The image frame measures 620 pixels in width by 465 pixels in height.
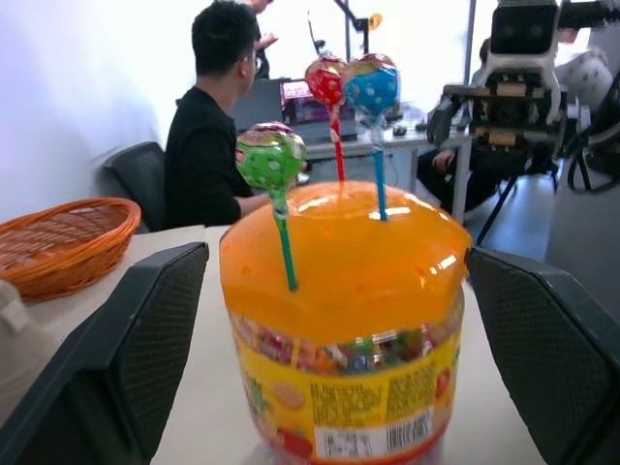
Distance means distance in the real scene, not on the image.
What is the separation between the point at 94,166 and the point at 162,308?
3.071 ft

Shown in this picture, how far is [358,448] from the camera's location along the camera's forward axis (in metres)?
0.166

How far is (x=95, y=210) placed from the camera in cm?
68.5

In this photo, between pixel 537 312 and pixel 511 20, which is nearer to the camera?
pixel 537 312

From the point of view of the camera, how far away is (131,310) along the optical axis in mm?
64

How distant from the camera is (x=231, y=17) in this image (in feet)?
3.070

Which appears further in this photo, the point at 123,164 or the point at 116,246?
the point at 123,164

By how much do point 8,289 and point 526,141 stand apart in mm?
433

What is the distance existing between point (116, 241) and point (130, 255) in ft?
0.373

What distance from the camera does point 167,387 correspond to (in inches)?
2.83

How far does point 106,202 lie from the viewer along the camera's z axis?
686 mm

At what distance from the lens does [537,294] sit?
0.071 meters

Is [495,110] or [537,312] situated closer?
[537,312]

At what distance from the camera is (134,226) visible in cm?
55.6

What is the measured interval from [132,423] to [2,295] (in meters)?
0.343

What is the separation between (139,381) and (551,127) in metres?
0.307

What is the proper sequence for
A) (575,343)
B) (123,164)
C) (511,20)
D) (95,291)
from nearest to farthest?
(575,343) → (511,20) → (95,291) → (123,164)

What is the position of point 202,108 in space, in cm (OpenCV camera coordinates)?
(-26.9, -31.8, 96.0)

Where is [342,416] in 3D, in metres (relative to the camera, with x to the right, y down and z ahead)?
(0.014, 0.077, 0.160)

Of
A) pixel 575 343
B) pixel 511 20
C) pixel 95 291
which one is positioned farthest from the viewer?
pixel 95 291

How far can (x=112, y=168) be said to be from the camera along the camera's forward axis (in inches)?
35.16

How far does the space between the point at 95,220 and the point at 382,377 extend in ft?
2.229

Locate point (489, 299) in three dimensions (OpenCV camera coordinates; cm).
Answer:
(4.3, 1.6, 9.0)
